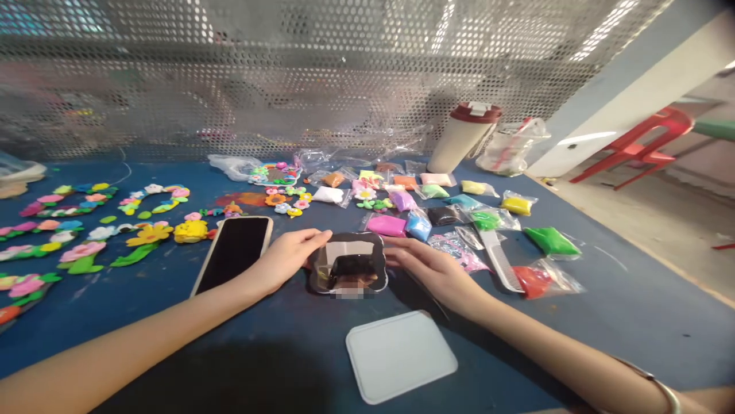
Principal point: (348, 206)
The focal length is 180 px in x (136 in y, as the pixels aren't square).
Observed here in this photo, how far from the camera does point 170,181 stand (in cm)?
41.8

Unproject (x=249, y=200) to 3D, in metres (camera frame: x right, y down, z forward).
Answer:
(-0.207, -0.017, 0.380)

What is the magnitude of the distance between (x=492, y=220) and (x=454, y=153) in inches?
8.69

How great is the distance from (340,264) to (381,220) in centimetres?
25.2

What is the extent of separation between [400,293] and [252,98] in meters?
1.668

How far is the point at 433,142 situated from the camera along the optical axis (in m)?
0.505

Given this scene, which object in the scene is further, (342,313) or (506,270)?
(506,270)

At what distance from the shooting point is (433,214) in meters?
0.350

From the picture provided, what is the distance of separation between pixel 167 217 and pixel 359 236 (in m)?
0.364

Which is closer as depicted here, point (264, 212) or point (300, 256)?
point (300, 256)

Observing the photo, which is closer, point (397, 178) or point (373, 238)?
point (373, 238)

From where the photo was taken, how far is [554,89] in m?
0.389

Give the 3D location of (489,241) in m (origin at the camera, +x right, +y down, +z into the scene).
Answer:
(0.238, 0.078, 0.310)

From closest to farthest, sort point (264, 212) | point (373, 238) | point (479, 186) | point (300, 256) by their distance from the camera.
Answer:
1. point (300, 256)
2. point (373, 238)
3. point (264, 212)
4. point (479, 186)

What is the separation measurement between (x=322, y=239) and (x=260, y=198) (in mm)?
218

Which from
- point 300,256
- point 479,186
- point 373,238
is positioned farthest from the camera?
point 479,186

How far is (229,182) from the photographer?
428 mm

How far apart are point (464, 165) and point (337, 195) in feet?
1.376

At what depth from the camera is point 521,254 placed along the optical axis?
0.972ft

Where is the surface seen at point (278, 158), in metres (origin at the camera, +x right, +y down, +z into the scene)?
(-0.204, -0.186, 0.529)

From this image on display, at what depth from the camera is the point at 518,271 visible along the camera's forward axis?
10.44 inches

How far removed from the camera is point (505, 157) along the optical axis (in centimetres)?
47.4

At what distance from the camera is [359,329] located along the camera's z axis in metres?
0.211
